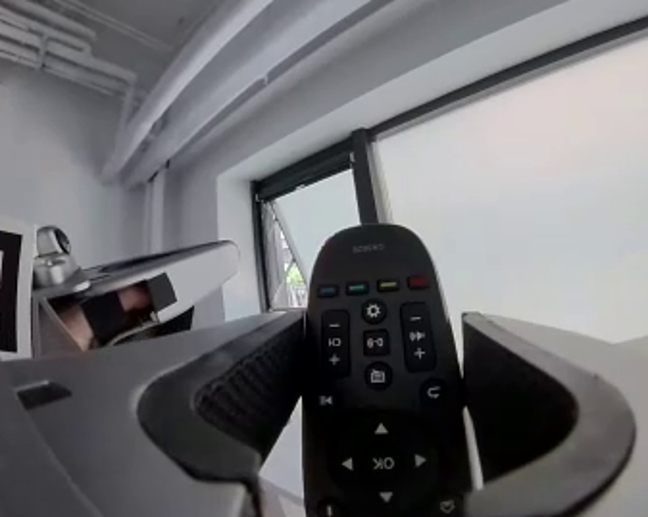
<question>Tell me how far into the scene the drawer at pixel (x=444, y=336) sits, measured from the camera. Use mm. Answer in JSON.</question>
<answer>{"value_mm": null}</answer>
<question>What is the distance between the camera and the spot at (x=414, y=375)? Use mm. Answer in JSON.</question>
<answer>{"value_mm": 104}</answer>
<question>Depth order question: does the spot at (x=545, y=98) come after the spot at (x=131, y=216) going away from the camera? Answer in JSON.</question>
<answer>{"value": false}</answer>
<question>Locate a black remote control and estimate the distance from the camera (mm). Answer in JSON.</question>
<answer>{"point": [381, 425], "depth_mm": 99}</answer>
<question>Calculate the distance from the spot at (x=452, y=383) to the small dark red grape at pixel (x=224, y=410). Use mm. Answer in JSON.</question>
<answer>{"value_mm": null}</answer>
